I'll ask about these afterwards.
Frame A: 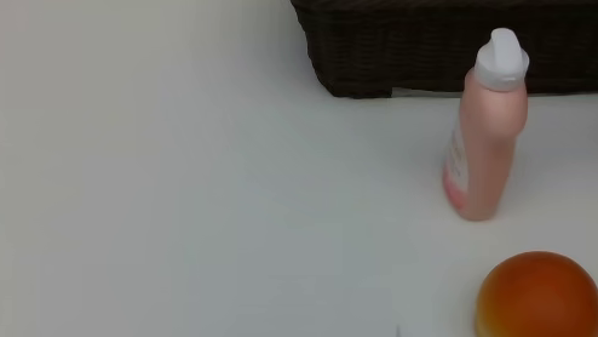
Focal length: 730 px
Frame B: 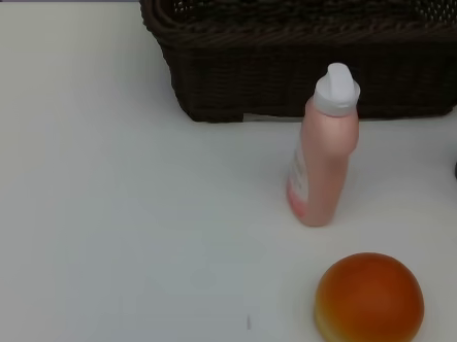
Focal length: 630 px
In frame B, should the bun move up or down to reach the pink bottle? up
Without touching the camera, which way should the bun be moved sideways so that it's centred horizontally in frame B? left
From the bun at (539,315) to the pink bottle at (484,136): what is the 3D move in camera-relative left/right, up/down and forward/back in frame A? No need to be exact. left by 20 mm / up by 98 mm / forward by 35 mm
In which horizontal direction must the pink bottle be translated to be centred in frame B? left
